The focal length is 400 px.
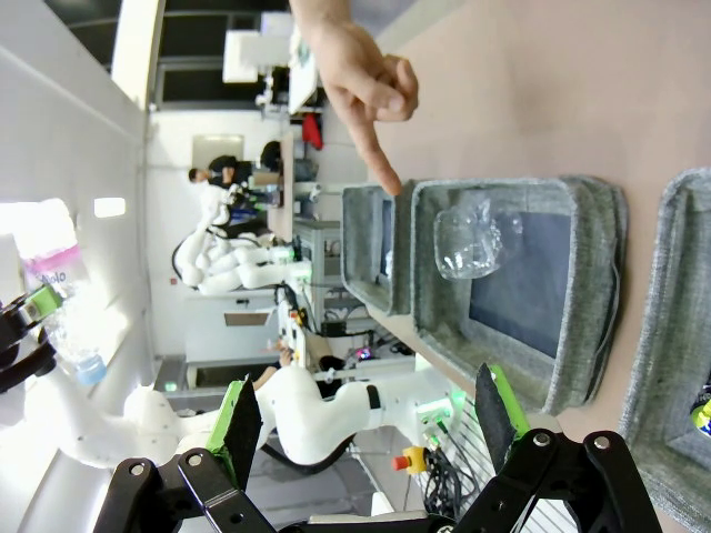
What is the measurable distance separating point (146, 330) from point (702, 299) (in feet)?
19.56

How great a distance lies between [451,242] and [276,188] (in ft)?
6.36

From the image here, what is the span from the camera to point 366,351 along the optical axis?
2.76 metres

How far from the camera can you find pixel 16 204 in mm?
1897

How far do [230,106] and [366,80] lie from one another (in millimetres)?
6063

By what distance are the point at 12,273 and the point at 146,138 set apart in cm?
393.8

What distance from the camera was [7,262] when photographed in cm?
181.5

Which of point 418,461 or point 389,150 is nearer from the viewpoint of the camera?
point 389,150

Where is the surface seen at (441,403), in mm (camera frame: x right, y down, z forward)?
(199, 287, 869)

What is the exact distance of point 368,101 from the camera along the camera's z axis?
33.0cm

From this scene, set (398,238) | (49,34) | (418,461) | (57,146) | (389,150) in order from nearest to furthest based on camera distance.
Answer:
(398,238) < (389,150) < (418,461) < (49,34) < (57,146)

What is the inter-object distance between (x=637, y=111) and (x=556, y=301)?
217mm

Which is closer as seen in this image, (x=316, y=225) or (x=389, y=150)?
(x=389, y=150)

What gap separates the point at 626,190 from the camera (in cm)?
30.5

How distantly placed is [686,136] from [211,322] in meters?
6.06

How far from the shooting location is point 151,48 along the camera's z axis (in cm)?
474.6

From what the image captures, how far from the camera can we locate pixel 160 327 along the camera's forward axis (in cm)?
553.2

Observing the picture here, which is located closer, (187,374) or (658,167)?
(658,167)

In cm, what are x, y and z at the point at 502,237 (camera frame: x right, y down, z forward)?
(18.9, -4.9, 48.7)

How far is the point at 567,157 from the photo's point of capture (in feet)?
1.23

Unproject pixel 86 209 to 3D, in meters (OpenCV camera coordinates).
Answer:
(-2.457, -0.613, 3.147)

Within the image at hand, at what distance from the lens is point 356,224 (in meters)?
0.89

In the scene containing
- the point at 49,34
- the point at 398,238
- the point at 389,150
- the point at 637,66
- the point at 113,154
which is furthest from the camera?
the point at 113,154
